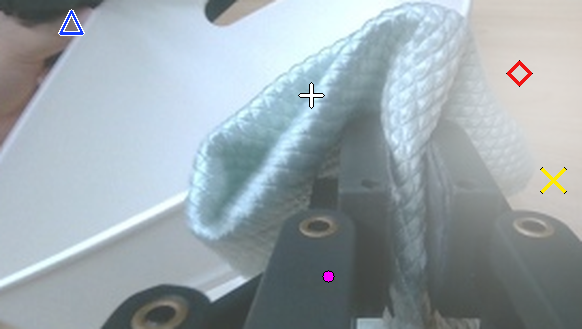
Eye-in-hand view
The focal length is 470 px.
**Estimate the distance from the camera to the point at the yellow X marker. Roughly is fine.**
9in

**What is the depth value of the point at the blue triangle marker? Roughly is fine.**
13in

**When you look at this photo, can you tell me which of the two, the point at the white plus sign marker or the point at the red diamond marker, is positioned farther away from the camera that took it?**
the point at the red diamond marker

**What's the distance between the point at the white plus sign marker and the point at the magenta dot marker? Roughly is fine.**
2in

